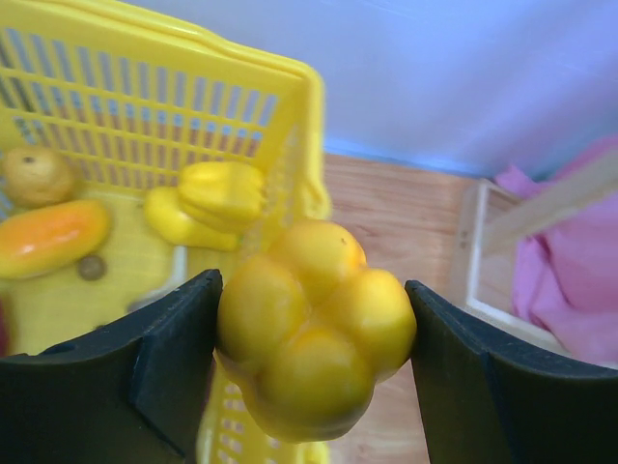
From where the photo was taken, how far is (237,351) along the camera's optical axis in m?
0.117

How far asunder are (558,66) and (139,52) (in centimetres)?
51.2

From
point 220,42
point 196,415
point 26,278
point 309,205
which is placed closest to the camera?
point 196,415

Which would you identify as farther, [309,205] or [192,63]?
[192,63]

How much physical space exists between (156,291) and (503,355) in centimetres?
42.1

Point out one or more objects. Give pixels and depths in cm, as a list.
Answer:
- yellow pepper [314, 362]: 10.9 cm

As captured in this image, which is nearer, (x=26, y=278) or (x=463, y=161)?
(x=26, y=278)

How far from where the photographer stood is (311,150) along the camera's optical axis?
0.295 meters

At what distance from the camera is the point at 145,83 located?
372 millimetres

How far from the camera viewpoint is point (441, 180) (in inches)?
26.28

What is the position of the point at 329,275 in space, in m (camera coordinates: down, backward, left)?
(0.013, -0.124, -0.005)

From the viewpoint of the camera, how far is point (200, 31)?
29.7cm

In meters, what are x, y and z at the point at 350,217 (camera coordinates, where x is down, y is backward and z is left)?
(-0.028, -0.574, -0.053)

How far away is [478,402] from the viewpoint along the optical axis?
80mm

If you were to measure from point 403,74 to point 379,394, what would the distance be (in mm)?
419

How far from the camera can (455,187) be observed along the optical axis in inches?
26.43

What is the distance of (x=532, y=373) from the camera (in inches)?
2.37

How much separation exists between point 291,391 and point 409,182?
575mm
